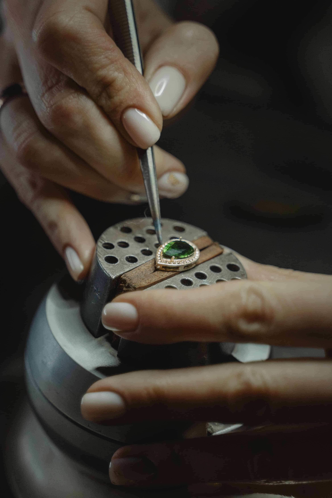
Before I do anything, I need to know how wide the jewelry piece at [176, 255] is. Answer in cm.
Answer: 1.0 centimetres
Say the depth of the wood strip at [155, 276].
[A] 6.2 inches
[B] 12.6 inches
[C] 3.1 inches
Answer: A
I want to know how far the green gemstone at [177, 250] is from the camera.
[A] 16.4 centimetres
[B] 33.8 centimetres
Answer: A
